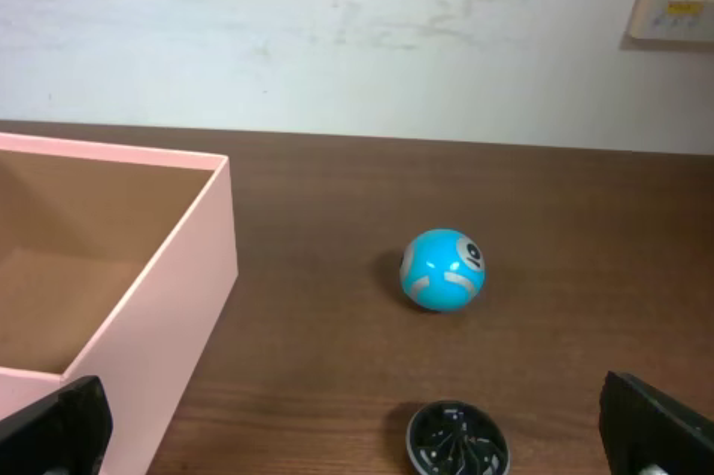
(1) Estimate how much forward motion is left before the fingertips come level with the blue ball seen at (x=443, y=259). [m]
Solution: Roughly 0.217 m ahead of the tips.
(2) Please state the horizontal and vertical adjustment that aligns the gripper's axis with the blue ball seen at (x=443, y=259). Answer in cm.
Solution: You'd move 6.7 cm to the right and 8.6 cm down.
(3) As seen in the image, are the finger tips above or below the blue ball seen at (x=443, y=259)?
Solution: In the image, the finger tips are below the blue ball seen at (x=443, y=259).
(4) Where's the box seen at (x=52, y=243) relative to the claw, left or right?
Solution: left
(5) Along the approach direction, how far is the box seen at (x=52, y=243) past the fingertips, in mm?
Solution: Roughly 271 mm ahead of the tips.
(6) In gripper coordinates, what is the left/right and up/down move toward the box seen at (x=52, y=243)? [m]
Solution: The in-plane displacement from the gripper axis to the box seen at (x=52, y=243) amounts to 0.233 m to the left and 0.101 m down.
